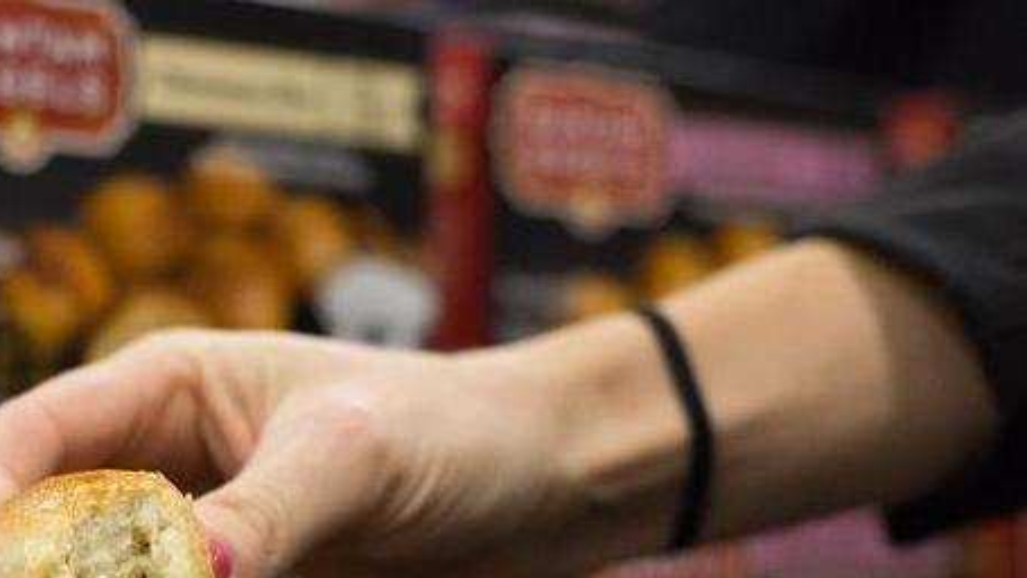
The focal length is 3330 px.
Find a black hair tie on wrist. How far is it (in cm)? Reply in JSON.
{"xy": [696, 432], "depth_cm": 77.7}
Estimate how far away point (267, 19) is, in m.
0.792
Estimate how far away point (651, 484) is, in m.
0.778
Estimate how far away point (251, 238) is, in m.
0.791
